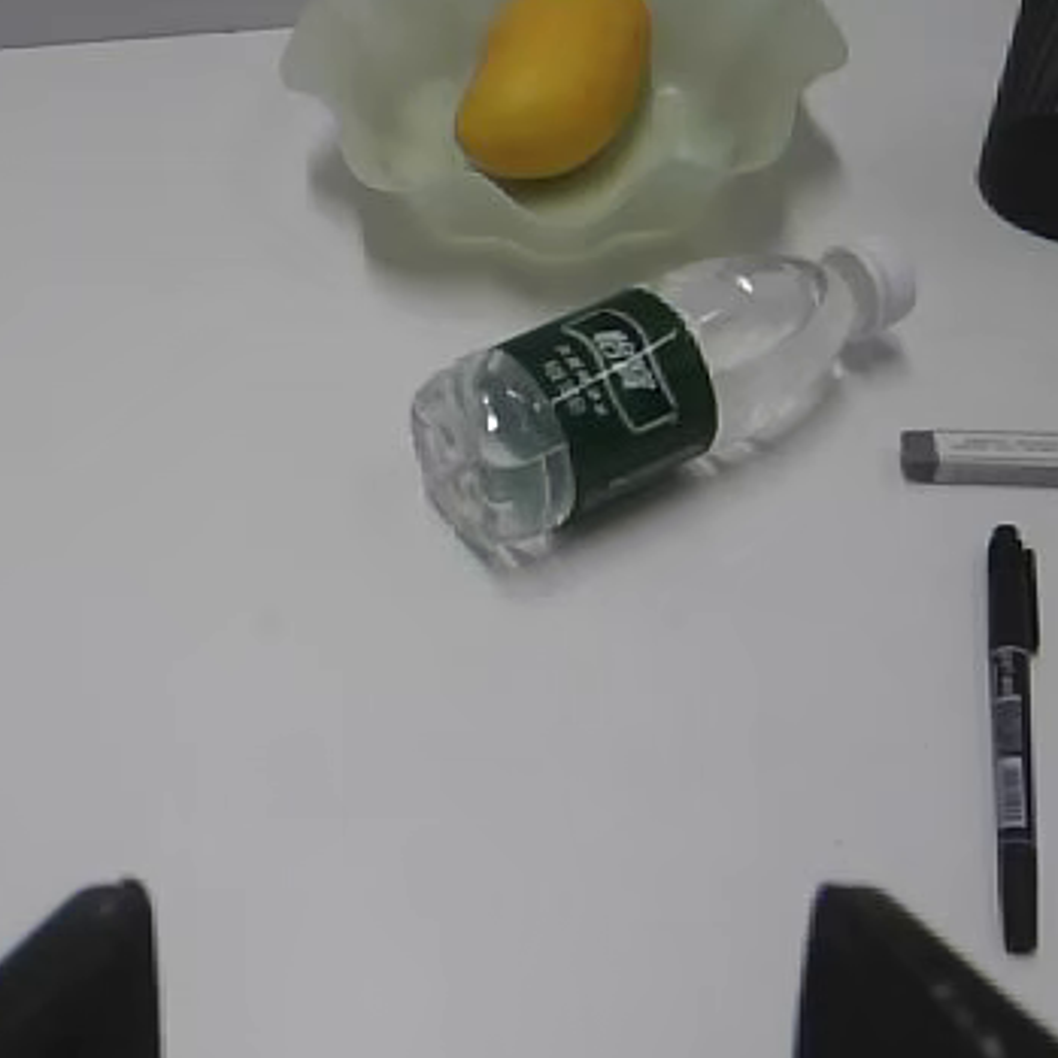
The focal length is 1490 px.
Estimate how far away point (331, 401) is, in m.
0.516
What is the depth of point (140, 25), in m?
0.680
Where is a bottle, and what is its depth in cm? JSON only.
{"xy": [704, 359], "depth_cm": 44.9}
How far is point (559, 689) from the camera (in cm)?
43.0
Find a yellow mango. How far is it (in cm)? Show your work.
Position in the image: (565, 62)
Endpoints: (485, 47), (635, 105)
Size in pixels = sqrt((635 - 485)^2 + (105 - 47)^2) = 161 px
Actual size ≈ 6.2 cm
Depth = focal length * actual size / size in pixels = 1490 * 6.2 / 161 = 57.4 cm
